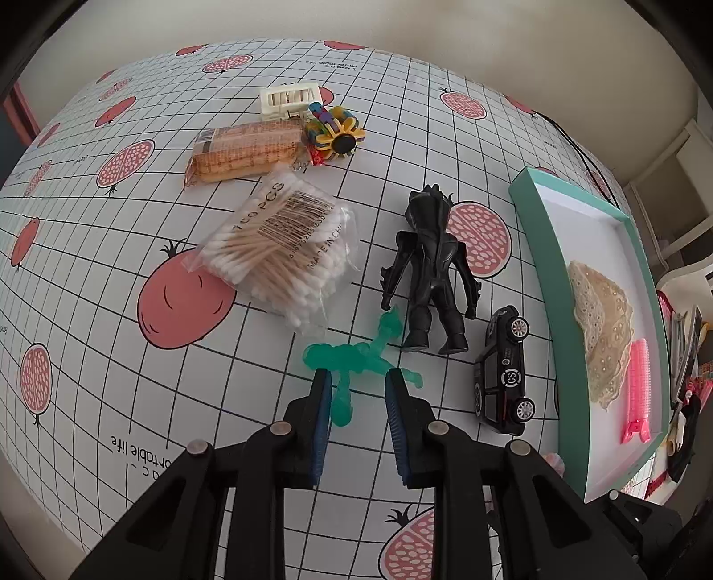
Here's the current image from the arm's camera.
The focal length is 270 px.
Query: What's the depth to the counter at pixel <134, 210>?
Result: Approximately 15.0 centimeters.
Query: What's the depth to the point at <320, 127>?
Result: Approximately 16.2 centimeters.
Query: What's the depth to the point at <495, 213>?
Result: Approximately 19.3 centimeters.
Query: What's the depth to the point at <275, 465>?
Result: Approximately 6.2 centimeters.
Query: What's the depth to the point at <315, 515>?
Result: Approximately 11.3 centimeters.
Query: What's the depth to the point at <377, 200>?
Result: Approximately 17.7 centimeters.
